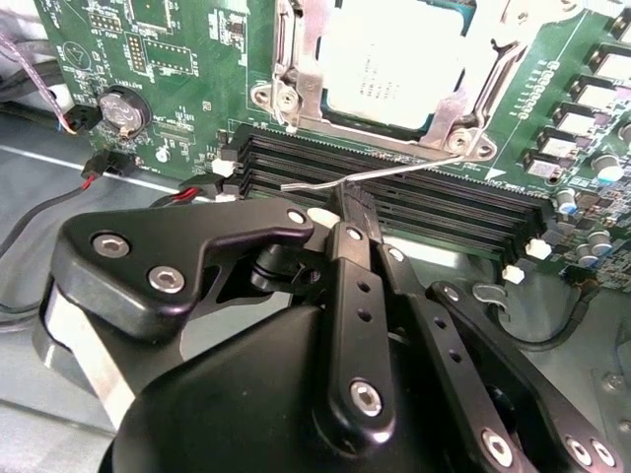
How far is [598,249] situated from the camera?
0.17 metres

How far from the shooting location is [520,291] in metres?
0.20

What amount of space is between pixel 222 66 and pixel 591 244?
18.0 centimetres

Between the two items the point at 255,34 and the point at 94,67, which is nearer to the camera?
the point at 255,34

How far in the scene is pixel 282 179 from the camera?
0.613ft

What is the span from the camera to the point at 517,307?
19.2 centimetres

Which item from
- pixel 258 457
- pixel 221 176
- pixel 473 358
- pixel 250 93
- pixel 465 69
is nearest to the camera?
pixel 258 457

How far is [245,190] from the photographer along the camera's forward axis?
192 mm

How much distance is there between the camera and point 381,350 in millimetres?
78

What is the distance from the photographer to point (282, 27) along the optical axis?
13.4 centimetres

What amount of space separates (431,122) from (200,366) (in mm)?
122

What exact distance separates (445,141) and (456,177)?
2.4cm

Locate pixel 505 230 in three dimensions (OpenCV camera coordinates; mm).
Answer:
(89, -2, 180)

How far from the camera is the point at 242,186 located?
0.603 ft

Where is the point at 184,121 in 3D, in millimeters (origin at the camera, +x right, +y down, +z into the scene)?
(-61, -53, 182)

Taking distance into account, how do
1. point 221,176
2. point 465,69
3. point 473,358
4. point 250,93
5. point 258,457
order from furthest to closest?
point 221,176 → point 250,93 → point 465,69 → point 473,358 → point 258,457

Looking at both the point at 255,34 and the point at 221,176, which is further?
the point at 221,176

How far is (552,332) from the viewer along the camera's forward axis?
184 mm

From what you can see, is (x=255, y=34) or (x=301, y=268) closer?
(x=301, y=268)

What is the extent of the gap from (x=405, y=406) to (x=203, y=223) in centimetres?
6.0

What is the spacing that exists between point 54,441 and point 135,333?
99mm

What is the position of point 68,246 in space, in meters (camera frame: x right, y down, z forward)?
(-0.044, 0.002, 0.069)
